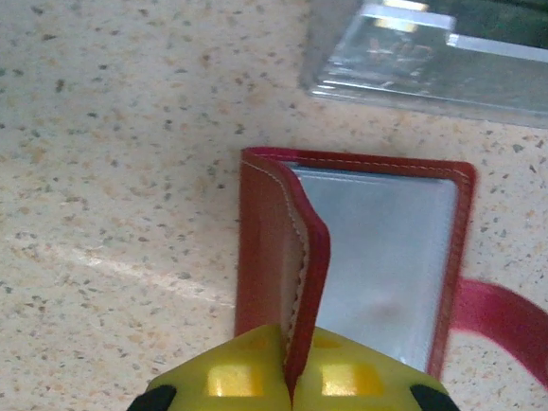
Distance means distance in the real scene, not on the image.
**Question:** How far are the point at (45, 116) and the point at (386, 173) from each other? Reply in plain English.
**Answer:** The straight-line distance between the point at (45, 116) and the point at (386, 173) is 118 mm.

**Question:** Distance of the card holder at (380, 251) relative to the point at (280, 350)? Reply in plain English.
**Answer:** From the point at (280, 350) to the card holder at (380, 251) it is 78 mm.

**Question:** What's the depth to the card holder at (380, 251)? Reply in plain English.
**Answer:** The distance between the lens and the card holder at (380, 251) is 142 mm.

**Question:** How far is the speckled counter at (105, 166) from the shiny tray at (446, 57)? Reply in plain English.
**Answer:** The distance of the speckled counter at (105, 166) from the shiny tray at (446, 57) is about 127 mm.

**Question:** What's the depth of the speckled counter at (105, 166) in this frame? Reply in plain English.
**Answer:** The distance from the camera to the speckled counter at (105, 166) is 129 mm.

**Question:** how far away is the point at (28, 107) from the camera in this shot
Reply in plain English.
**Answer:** Seen from the camera, the point at (28, 107) lies at a depth of 122 mm.

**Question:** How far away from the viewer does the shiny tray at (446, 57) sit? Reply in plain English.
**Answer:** The z-distance from the camera to the shiny tray at (446, 57) is 131 mm.

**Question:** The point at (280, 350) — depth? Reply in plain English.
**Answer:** The image puts the point at (280, 350) at a depth of 77 mm.

